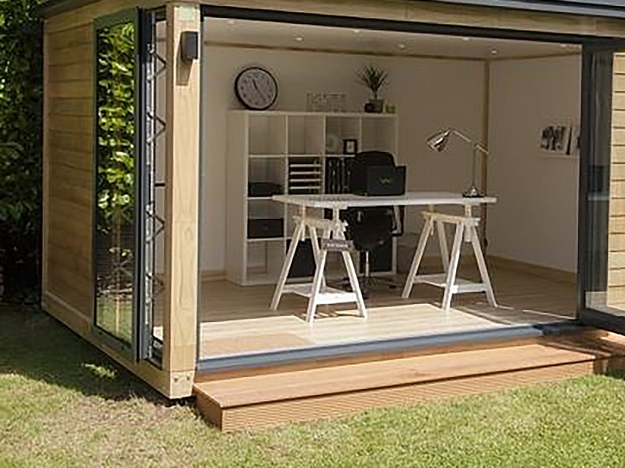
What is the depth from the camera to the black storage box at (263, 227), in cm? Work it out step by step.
Opposite edges: (247, 228), (284, 228)
True size across the view ≈ 29.8 cm
Size in the image = 284 − 247 = 37 px
Focal length ≈ 1130 px
Distance = focal length × true size ÷ size in the image = 1130 × 29.8 ÷ 37 = 910.1 cm
